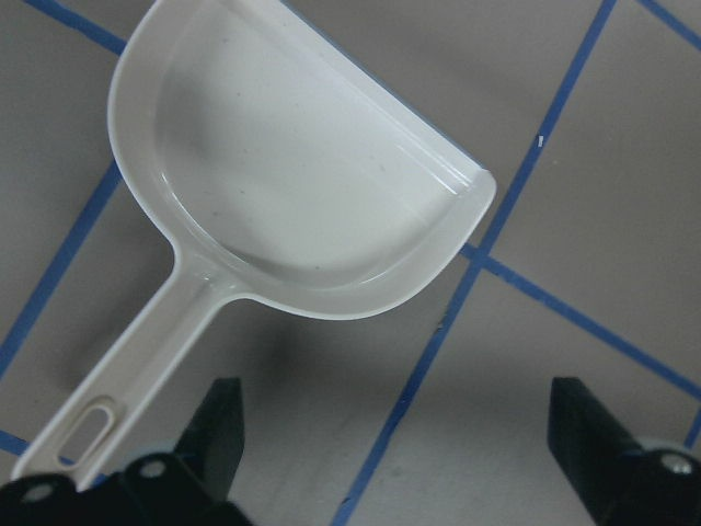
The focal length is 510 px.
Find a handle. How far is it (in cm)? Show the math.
Position in the image: (123, 384)
Edge pixels: (100, 361), (149, 400)
Size in the image = √((149 − 100)² + (400 − 361)²) = 63 px
Real size ≈ 3.4 cm
Depth = focal length × real size / size in the image = 510 × 3.4 / 63 = 27.5 cm
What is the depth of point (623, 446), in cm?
10.5
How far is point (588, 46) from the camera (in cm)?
38.4
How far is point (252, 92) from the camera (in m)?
0.322
